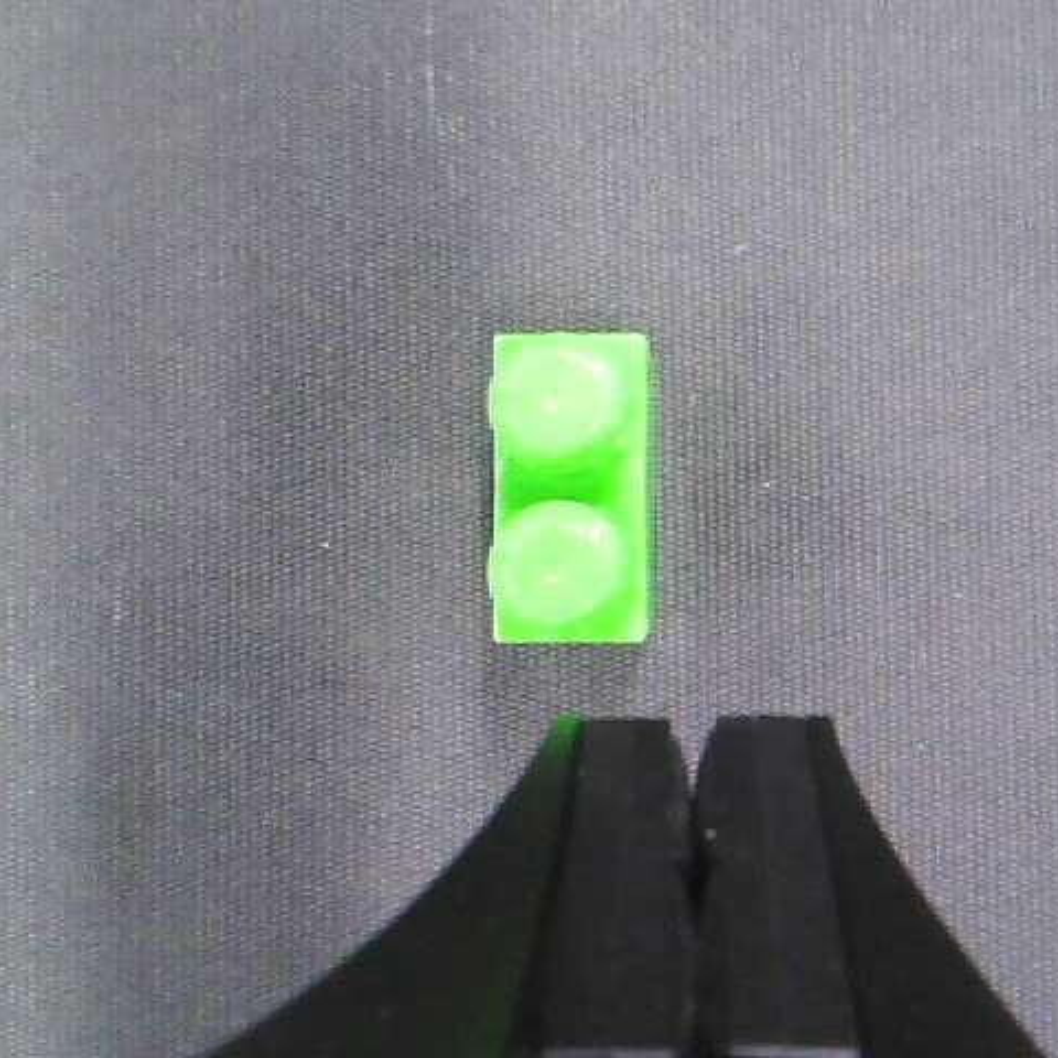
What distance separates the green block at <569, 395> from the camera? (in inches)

The green block at <569, 395> sits about 8.1in away.

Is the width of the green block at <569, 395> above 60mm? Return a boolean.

false

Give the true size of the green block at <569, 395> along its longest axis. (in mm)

59mm or so.

